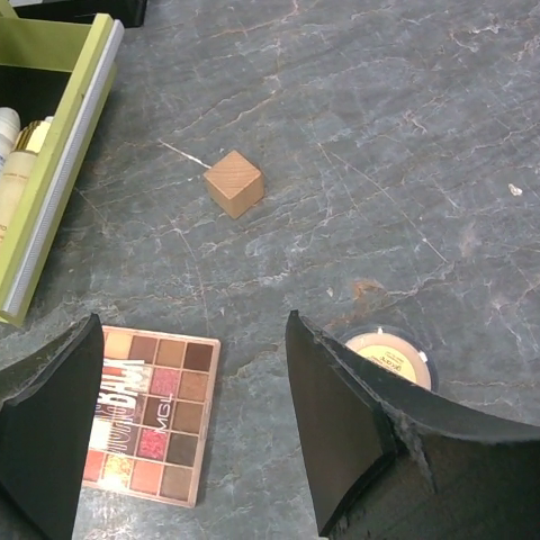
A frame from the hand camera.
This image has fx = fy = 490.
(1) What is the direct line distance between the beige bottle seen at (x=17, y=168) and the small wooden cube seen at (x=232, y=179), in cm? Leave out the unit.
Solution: 15.3
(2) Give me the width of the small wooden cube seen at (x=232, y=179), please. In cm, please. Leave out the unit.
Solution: 3.5
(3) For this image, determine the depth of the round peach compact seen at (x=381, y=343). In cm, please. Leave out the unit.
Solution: 27.9
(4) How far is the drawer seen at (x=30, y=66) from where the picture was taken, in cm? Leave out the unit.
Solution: 44.1
